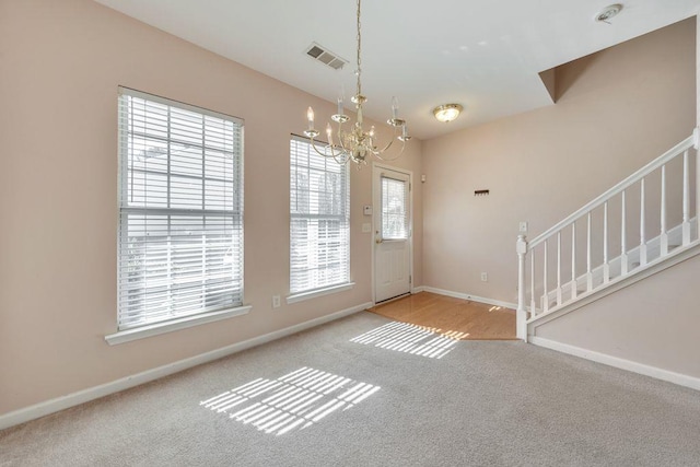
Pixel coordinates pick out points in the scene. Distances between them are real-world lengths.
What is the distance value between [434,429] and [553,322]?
70.6 inches

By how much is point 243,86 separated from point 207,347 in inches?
95.6

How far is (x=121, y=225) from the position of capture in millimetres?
2059

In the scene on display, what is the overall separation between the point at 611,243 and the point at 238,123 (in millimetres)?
4219

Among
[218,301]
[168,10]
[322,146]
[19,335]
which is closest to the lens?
[19,335]

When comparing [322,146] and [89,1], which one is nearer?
[89,1]

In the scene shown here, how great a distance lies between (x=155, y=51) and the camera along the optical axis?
2.19m

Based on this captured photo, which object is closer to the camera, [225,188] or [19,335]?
[19,335]

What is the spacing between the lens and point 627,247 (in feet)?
10.1

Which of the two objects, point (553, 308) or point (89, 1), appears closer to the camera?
point (89, 1)

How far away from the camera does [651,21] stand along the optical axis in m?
2.16

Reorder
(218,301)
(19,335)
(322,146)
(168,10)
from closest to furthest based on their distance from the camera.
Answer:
1. (19,335)
2. (168,10)
3. (218,301)
4. (322,146)

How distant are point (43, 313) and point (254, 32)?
2.47 m

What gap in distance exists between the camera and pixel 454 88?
3.09m

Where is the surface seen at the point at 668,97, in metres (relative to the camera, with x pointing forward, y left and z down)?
(2.85, -3.25, -1.38)

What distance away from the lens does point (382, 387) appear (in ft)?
6.75

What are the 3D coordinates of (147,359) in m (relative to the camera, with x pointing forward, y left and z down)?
(2.14, 1.56, 0.96)

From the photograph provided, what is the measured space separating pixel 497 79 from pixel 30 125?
3.83m

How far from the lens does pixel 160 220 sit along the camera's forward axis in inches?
87.4

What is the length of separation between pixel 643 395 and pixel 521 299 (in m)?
1.08

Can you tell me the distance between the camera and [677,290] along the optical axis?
2.08m

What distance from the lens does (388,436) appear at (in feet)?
5.13

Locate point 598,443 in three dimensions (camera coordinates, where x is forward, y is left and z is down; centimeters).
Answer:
(150, -134, 113)
